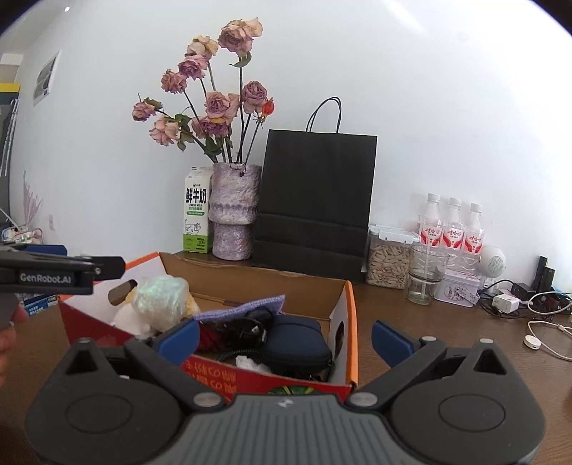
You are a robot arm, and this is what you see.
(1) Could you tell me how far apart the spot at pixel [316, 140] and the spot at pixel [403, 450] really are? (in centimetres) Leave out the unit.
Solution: 59.2
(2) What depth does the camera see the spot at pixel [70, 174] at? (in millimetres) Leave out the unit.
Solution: 953
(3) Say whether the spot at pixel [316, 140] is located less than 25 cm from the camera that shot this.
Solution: no
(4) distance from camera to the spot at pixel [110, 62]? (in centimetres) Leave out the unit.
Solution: 74.3
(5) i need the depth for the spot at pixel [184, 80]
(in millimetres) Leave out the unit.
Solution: 507
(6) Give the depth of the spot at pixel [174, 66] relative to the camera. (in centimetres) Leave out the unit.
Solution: 68.2
